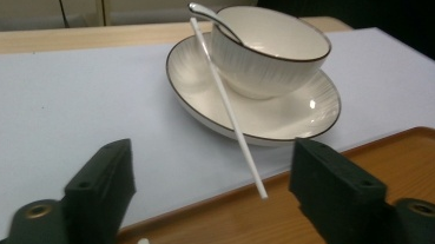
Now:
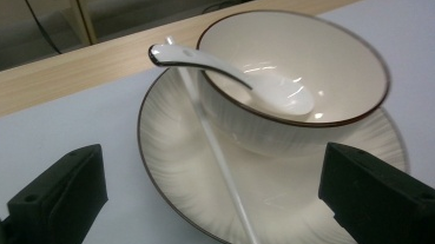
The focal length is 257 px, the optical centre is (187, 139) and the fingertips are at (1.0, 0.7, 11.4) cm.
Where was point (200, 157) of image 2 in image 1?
[202, 94]
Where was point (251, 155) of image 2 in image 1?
[240, 96]
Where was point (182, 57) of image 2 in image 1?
[206, 11]
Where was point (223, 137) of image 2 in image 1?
[225, 81]
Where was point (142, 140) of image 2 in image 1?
[170, 73]
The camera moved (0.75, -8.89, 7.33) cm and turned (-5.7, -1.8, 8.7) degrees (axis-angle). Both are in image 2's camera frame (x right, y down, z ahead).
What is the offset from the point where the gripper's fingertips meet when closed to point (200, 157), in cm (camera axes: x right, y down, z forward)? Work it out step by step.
In image 1: (202, 94)
Lens distortion: small
Corrected for the turn = (202, 94) rotated by (5.7, 1.8, -8.7) degrees = (201, 65)
Disparity in y = 65 - 157 = -92 px
Pixels from centre = 65 - 139 = -74 px
Depth = (focal length * move down - pixels from centre * move ahead) / disparity = (257 * (-8.89) - (-74) * 7.33) / (-92) = (-2284.73 - (-542.42)) / (-92) = -1742.31 / (-92) = 18.9 cm
Right of the camera = (x - centre x) * depth / focal length = (200 - 187) * 18.9 / 257 = 1.0 cm
Down from the camera = (y - centre y) * depth / focal length = (157 - 139) * 18.9 / 257 = 1.3 cm
Offset = (right, down, depth) - fingertips = (1.0, 1.3, 18.9) - (1.0, 0.7, 11.4) = (0.0, 0.6, 7.5) cm
If I closed now, would that point be between the fingertips? no
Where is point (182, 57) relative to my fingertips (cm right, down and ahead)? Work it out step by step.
In image 1: (206, 11)
Lens distortion: small
Corrected for the turn = (206, 11) rotated by (5.7, 1.8, -8.7) degrees = (193, -25)
Disparity in y = -25 - 57 = -82 px
Pixels from centre = -25 - 139 = -164 px
Depth = (focal length * move down - pixels from centre * move ahead) / disparity = (257 * (-8.89) - (-164) * 7.33) / (-82) = (-2284.73 - (-1202.12)) / (-82) = -1082.61 / (-82) = 13.2 cm
Right of the camera = (x - centre x) * depth / focal length = (182 - 187) * 13.2 / 257 = -0.3 cm
Down from the camera = (y - centre y) * depth / focal length = (57 - 139) * 13.2 / 257 = -4.2 cm
Offset = (right, down, depth) - fingertips = (-0.3, -4.2, 13.2) - (1.0, 0.7, 11.4) = (-1.3, -4.9, 1.8) cm
If I closed now, would that point be between the fingertips? no
